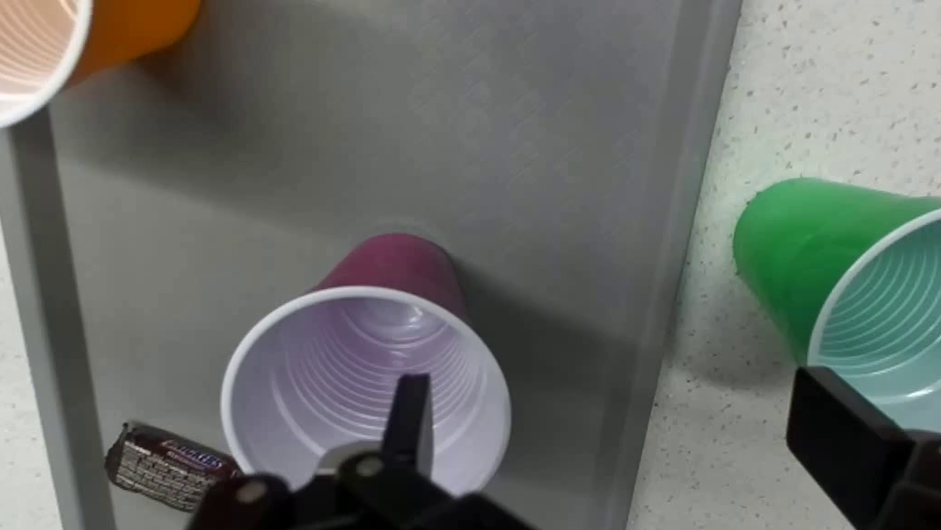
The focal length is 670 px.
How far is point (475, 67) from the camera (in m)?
0.29
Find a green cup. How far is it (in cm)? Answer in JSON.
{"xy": [904, 285], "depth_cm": 28.1}
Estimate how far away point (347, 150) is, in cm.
29.8
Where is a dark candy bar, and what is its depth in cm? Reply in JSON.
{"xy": [161, 465], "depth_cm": 33.3}
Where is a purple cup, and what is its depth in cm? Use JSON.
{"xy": [376, 328], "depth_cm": 33.2}
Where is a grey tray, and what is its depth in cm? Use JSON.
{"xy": [490, 124], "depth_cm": 29.5}
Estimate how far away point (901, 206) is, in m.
0.22
